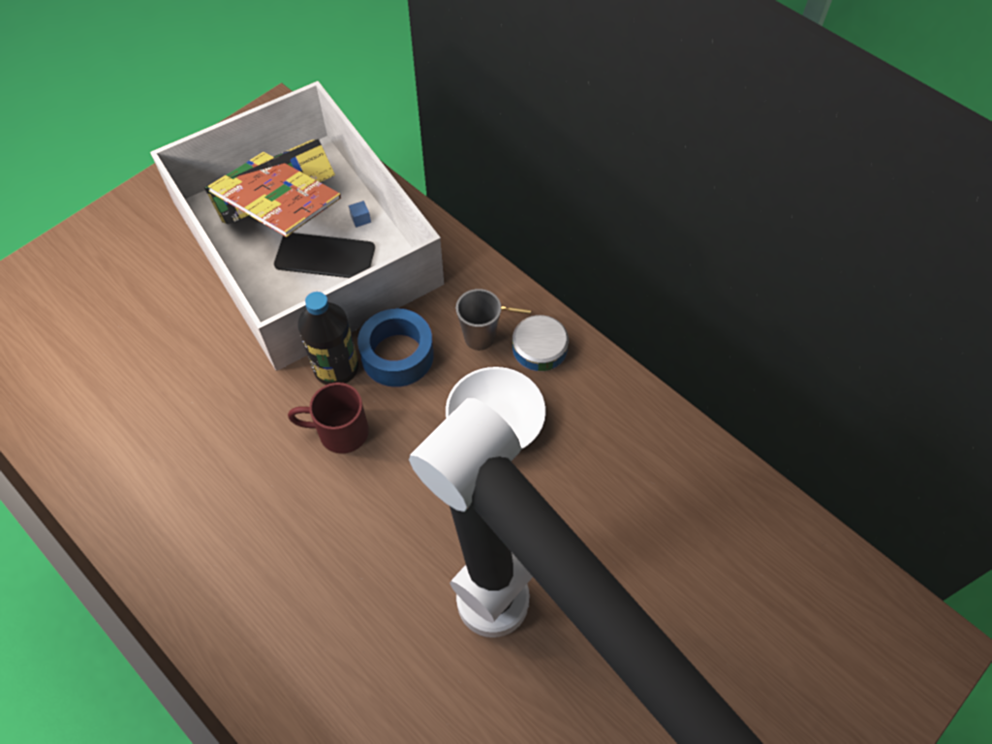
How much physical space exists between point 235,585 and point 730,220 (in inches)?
38.72

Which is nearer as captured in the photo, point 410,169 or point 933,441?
point 933,441

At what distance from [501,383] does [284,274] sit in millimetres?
410

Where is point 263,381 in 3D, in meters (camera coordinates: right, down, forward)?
(-0.354, 0.014, 1.356)

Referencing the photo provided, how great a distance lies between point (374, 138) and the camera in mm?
2752

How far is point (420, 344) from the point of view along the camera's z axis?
1333 millimetres

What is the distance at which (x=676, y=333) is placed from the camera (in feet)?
6.15

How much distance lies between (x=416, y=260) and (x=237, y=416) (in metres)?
0.35

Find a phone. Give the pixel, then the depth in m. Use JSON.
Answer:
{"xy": [324, 255], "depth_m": 1.463}

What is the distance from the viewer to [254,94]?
2.85 metres

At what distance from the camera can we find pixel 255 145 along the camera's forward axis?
153.2cm

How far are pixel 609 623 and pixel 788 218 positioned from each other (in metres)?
0.89

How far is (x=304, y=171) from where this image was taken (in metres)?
1.48

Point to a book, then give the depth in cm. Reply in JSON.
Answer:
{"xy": [275, 195], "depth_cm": 140.6}

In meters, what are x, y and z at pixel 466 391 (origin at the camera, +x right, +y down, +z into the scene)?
(-0.044, 0.030, 1.327)

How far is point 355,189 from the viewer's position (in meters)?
1.54

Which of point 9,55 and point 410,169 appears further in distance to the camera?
point 9,55

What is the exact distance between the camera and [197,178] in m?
1.51

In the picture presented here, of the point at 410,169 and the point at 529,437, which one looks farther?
the point at 410,169
